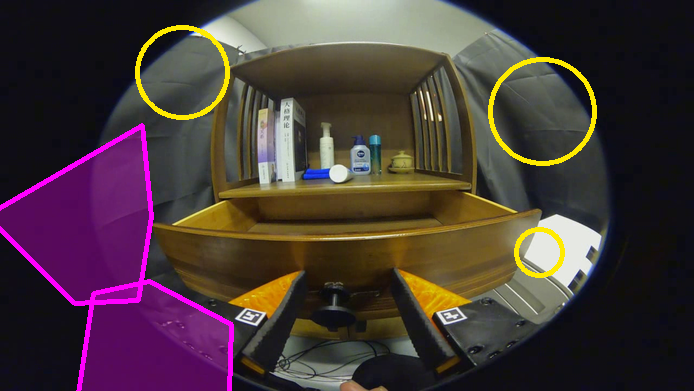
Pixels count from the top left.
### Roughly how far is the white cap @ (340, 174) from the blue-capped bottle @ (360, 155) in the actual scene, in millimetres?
219

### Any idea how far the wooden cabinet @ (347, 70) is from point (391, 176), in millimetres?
388

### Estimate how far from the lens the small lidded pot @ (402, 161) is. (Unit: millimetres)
533

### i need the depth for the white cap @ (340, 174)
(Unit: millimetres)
330

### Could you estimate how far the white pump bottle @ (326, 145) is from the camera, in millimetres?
513

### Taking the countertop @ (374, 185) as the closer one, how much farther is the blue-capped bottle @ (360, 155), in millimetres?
217

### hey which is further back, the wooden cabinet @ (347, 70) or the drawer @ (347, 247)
wooden cabinet

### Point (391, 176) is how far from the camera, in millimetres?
477

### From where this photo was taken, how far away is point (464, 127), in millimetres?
276

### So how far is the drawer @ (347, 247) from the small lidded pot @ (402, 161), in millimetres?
474

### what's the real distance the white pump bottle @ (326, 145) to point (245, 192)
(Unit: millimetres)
302

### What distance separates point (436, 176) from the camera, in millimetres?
453

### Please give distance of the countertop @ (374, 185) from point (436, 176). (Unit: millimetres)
256

